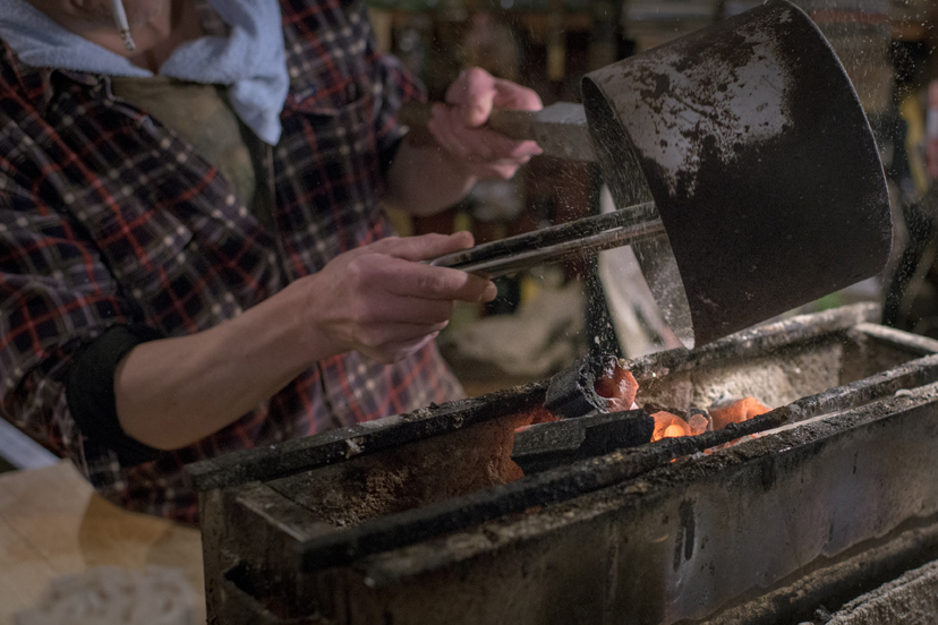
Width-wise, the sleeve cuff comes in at 0.118 m.
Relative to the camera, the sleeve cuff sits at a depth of 0.874 m.
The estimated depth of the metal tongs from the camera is 0.722 m.
